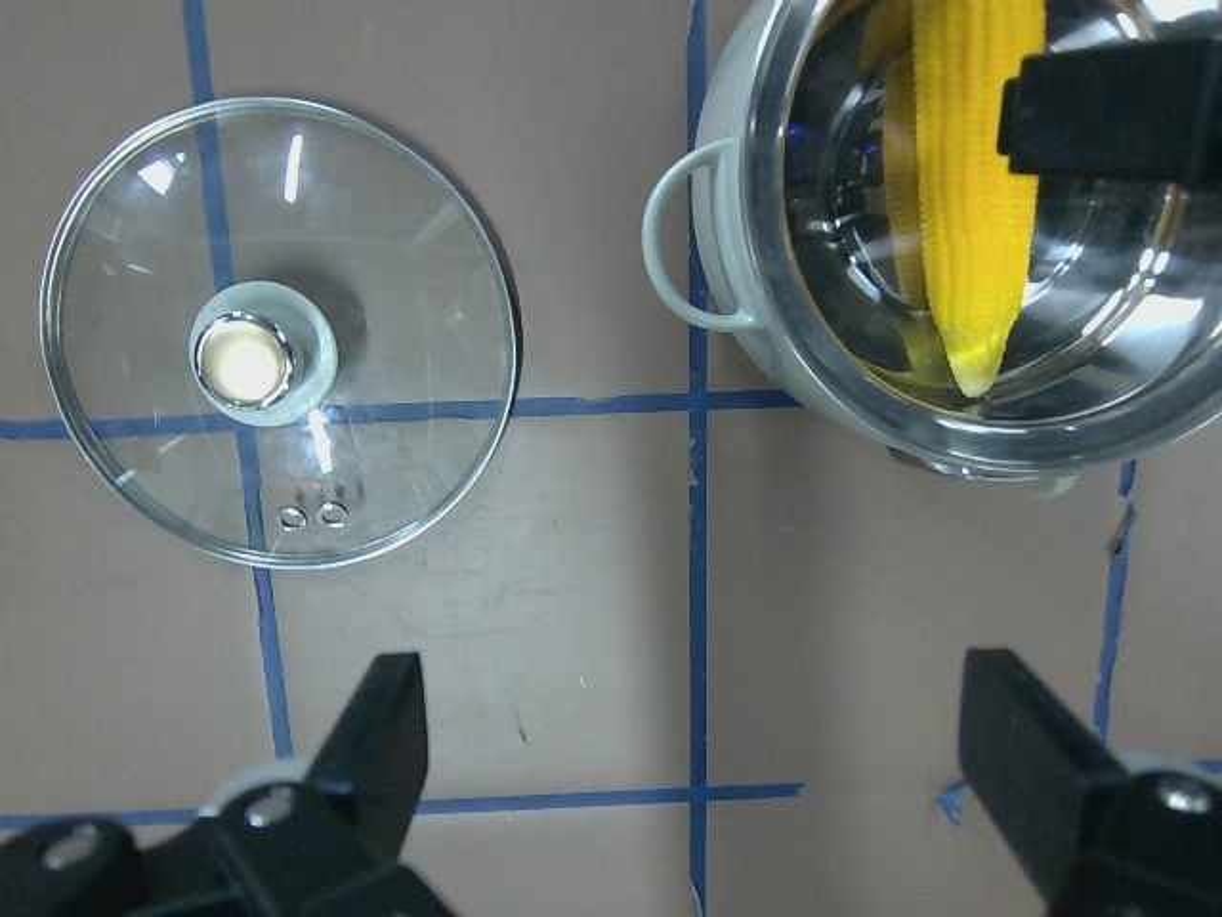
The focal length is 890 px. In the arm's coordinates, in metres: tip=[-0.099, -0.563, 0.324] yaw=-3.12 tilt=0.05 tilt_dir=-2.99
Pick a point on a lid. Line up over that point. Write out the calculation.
Lid: at (281, 310)
Going straight down, the gripper lands at: (630, 408)
Error right in the picture: about -0.163 m
Error up in the picture: about 0.056 m
Picture right, in the arm's axes = (cos(yaw), sin(yaw)) = (cos(-3.12), sin(-3.12)) = (-1.000, -0.022)
Picture up, in the arm's axes = (-sin(yaw), cos(yaw)) = (0.022, -1.000)
Move = error right * picture right + error up * picture up = -0.163 * (-1.000, -0.022) + 0.056 * (0.022, -1.000) = (0.164, -0.052) m
Target = tip + move = (-0.099, -0.563) + (0.164, -0.052) = (0.065, -0.615) m
Length of the move = sqrt(0.164^2 + (-0.052)^2) = 0.172 m
Lined up to begin with (within 0.02 m)? 0.172 >= 0.02, so no
